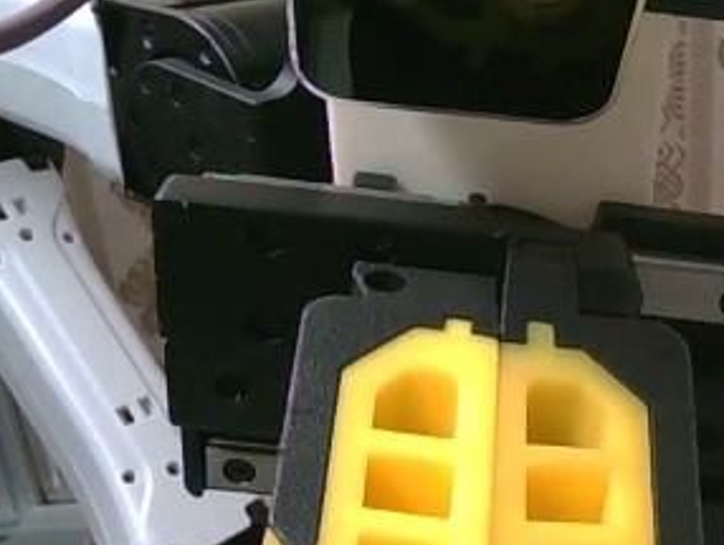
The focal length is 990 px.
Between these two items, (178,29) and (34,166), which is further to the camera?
(34,166)

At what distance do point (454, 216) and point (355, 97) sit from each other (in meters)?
0.022

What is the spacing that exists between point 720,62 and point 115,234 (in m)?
0.421

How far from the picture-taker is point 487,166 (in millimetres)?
164

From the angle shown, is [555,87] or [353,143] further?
[353,143]

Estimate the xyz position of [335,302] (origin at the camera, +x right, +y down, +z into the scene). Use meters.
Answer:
(-0.003, 0.004, 0.134)

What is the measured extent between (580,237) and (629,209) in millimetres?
17

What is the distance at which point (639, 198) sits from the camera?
0.544 feet

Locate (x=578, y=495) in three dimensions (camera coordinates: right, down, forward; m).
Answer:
(0.026, 0.027, 0.116)

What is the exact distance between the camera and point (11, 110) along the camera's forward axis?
13.95 inches

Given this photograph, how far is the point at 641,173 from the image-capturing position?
0.533 ft

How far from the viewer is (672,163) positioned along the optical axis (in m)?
0.659

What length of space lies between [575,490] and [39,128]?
273mm

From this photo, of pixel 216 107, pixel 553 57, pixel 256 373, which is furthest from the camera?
pixel 216 107

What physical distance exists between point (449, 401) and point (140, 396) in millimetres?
325

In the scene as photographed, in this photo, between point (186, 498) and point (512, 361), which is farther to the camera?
point (186, 498)

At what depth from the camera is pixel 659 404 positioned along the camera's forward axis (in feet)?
0.402

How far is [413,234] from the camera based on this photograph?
14.7cm

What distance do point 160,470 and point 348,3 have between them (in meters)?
0.310

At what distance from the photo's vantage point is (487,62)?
0.449 ft

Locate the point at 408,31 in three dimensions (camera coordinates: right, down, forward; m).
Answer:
(0.007, -0.032, 0.138)

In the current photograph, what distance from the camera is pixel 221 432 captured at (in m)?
0.172

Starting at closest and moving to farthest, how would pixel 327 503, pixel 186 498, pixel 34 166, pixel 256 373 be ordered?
pixel 327 503, pixel 256 373, pixel 186 498, pixel 34 166
